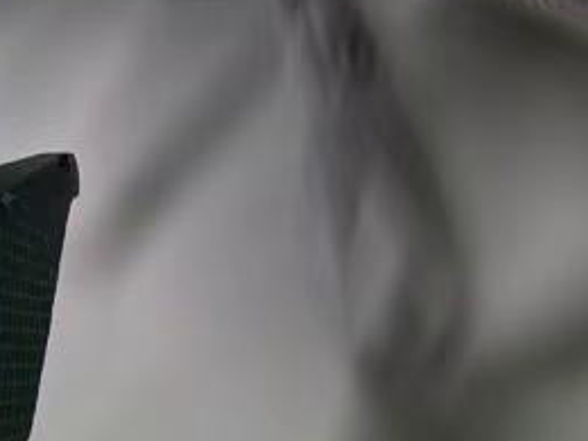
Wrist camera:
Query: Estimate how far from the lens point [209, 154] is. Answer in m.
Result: 0.166
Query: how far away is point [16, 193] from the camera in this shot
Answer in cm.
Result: 8.3
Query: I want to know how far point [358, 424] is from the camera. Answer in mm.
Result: 133
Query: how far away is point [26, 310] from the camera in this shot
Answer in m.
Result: 0.085
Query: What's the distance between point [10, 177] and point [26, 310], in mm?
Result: 13
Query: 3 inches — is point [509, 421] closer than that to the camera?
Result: No.
